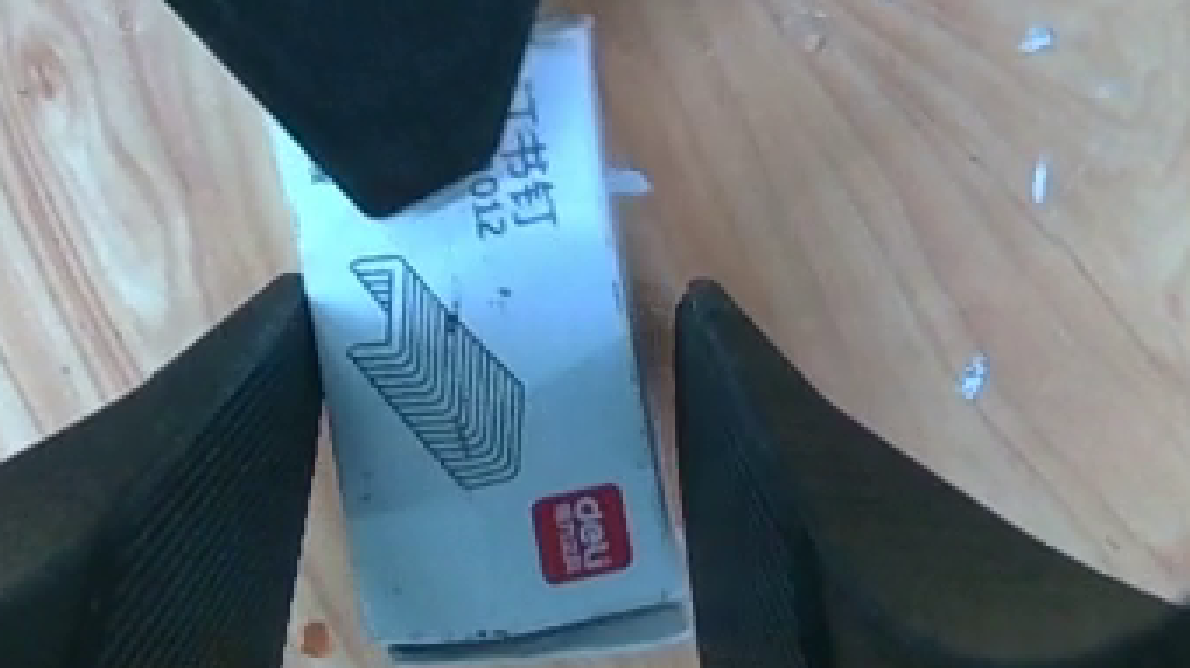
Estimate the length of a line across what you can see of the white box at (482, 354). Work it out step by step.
Real size ≈ 2.8 cm
Opposite edges: (327, 382), (631, 329)
Size in pixels = √((631 - 327)² + (382 - 329)²) = 309 px
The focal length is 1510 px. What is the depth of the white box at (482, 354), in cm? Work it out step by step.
Depth = focal length · real size / size in pixels = 1510 · 2.8 / 309 = 13.7 cm
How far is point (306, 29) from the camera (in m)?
0.108
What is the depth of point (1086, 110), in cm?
15.1
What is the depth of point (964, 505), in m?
0.091
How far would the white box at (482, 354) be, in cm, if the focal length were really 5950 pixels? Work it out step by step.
Depth = focal length · real size / size in pixels = 5950 · 2.8 / 309 = 53.9 cm
